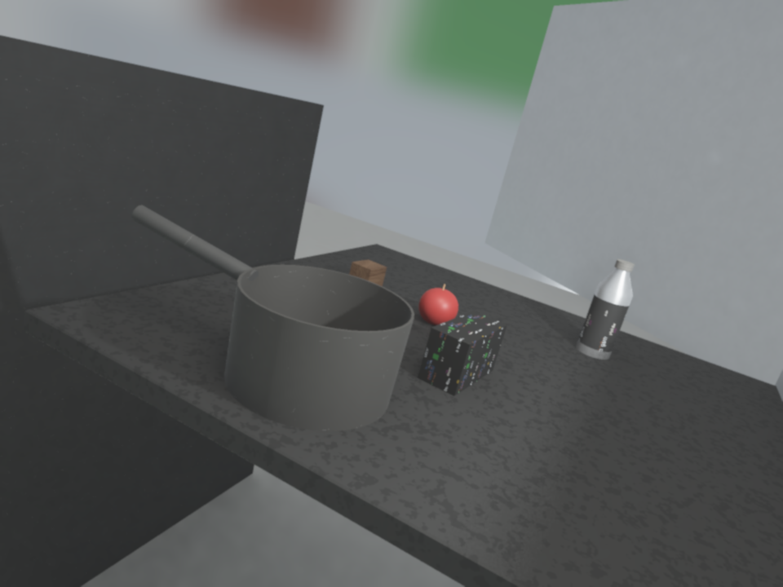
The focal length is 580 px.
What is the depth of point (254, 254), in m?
1.453
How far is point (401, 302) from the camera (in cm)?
70.4
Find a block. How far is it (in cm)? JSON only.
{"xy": [369, 271], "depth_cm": 106.8}
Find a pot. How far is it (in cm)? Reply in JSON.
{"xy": [298, 353], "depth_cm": 57.2}
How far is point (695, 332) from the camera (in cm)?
422.1
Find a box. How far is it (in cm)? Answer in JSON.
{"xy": [461, 351], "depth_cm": 73.9}
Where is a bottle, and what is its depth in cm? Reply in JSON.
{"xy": [607, 312], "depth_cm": 101.0}
